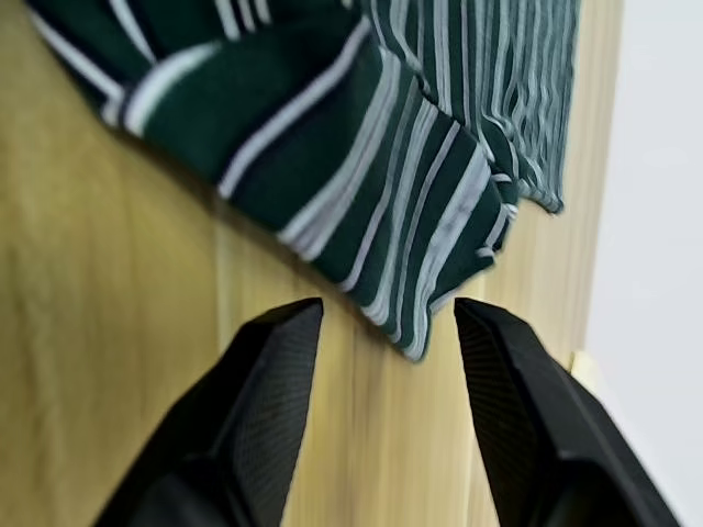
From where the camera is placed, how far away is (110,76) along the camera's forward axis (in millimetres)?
87

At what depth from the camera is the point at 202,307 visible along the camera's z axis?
0.109 m

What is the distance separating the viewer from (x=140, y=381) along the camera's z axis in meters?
0.100

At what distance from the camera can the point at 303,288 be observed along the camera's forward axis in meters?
0.132

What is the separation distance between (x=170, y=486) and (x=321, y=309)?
54 mm

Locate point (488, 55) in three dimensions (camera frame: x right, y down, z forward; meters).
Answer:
(0.081, -0.139, 0.205)

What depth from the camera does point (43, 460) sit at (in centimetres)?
9.0

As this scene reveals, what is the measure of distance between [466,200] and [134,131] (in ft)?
0.521

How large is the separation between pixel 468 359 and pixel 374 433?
0.116 m

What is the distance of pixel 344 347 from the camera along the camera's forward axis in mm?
155

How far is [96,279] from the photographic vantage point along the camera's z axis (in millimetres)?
93

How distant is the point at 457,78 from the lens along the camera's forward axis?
0.602 ft

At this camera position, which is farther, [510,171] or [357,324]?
[510,171]

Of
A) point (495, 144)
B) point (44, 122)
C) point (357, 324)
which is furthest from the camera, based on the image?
point (495, 144)

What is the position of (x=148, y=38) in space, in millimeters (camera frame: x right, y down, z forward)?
(-55, -64, 88)

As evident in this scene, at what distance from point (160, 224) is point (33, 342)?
4.4cm

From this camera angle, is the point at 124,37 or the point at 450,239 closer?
the point at 124,37

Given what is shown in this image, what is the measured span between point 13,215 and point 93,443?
0.066 metres

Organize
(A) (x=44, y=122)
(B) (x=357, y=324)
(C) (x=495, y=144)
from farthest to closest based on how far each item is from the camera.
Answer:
(C) (x=495, y=144)
(B) (x=357, y=324)
(A) (x=44, y=122)

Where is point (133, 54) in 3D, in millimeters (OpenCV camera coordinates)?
(-59, -60, 87)

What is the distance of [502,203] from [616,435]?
0.196 meters

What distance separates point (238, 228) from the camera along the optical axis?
0.113m

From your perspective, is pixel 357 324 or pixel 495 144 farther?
pixel 495 144
